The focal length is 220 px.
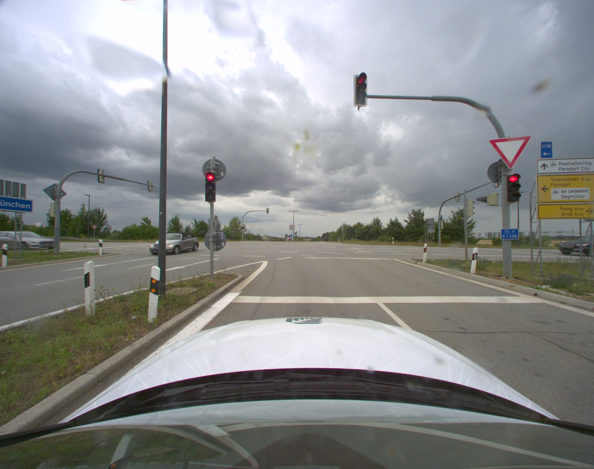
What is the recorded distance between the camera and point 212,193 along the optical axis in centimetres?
681

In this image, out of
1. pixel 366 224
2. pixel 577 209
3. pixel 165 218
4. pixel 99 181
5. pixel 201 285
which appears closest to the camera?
pixel 165 218

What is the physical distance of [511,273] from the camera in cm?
813

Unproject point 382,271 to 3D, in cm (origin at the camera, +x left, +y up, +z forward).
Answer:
(-333, -154, 909)

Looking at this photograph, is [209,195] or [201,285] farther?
[209,195]

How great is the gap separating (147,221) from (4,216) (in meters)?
26.2

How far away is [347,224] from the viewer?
59820 millimetres

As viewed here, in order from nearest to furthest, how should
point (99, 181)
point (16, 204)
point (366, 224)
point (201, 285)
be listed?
point (201, 285), point (16, 204), point (99, 181), point (366, 224)

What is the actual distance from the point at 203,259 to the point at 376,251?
13916mm

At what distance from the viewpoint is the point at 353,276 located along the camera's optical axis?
25.8 ft

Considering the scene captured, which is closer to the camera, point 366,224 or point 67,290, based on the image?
point 67,290

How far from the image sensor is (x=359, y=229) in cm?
4744

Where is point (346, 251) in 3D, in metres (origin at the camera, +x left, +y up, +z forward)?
(-3.91, -1.52, 19.15)

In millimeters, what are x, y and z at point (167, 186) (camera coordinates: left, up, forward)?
(2983, 1032, 4958)

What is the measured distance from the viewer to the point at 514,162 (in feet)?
23.8

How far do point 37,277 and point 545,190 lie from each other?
62.3ft

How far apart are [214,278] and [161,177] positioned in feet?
11.2

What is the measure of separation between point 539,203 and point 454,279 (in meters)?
5.31

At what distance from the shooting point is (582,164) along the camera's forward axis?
839cm

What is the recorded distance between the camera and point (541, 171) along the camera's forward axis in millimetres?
8513

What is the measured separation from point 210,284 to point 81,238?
133ft

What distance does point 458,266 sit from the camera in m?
9.10
